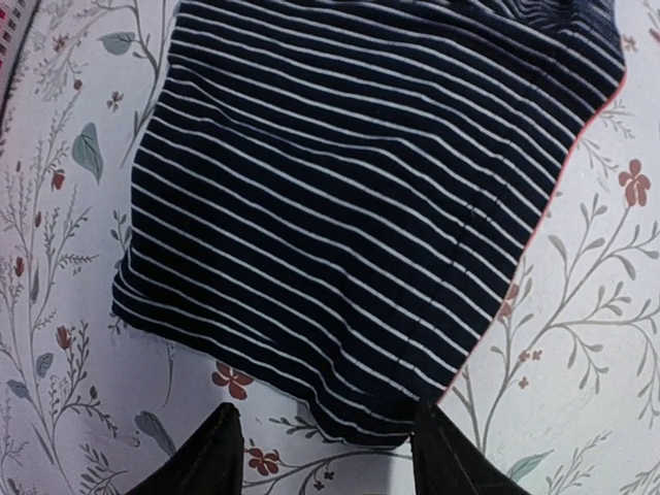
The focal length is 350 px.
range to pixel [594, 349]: 0.097 metres
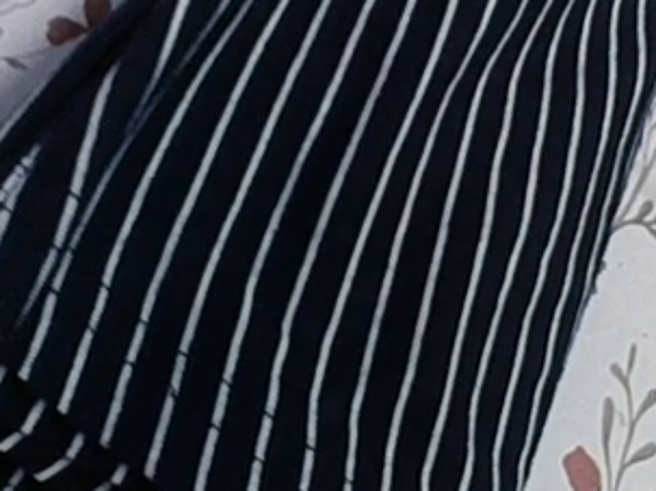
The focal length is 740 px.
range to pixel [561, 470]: 0.127 metres
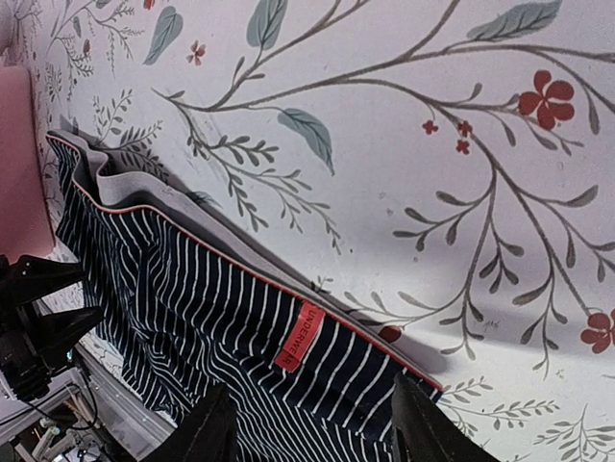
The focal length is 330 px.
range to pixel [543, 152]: 0.071 metres
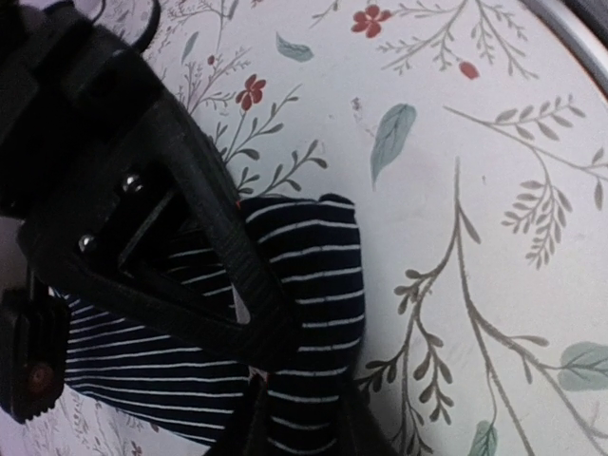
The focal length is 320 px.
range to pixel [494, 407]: 0.072 metres
